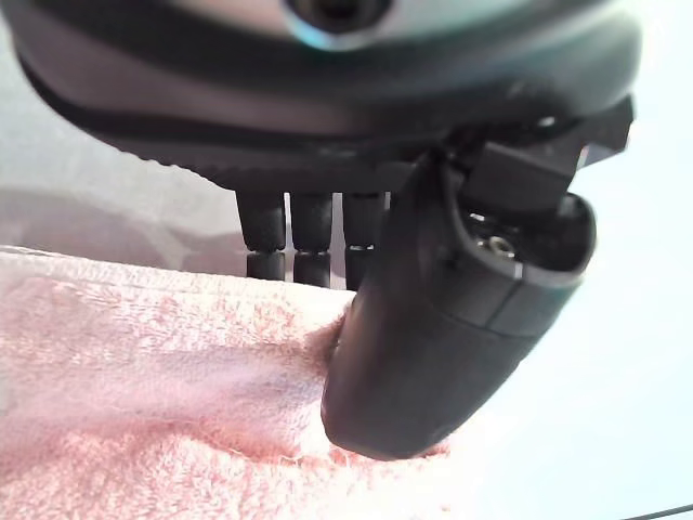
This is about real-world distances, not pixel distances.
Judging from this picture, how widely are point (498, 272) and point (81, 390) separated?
0.14 m

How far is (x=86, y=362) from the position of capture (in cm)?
10.8

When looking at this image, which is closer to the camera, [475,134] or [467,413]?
[475,134]

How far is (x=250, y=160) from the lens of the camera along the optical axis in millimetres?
62

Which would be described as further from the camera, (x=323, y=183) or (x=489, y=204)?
(x=323, y=183)

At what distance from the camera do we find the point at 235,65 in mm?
44

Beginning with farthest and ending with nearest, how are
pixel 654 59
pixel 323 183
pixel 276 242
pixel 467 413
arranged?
pixel 654 59, pixel 276 242, pixel 323 183, pixel 467 413

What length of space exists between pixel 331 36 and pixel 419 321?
0.155 feet

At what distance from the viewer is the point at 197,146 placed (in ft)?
0.19

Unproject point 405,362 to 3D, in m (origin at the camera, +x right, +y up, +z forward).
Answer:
(0.012, -0.019, 0.070)

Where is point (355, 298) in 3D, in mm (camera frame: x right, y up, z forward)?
(2, -7, 88)

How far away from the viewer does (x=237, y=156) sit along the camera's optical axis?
60 mm

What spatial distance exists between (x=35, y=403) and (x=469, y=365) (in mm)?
143

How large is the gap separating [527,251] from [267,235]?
0.10 metres

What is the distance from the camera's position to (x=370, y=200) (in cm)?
12.6

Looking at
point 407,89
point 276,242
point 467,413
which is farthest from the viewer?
point 276,242

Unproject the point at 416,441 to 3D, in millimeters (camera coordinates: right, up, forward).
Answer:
(18, -43, 84)

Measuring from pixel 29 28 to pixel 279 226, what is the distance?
9.2cm

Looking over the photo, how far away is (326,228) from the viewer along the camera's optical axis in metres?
0.14

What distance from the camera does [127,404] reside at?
12.0 centimetres

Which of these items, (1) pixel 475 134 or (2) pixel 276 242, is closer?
(1) pixel 475 134

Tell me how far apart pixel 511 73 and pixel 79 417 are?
6.48 inches

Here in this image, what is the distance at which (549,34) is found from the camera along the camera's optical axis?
0.138 ft
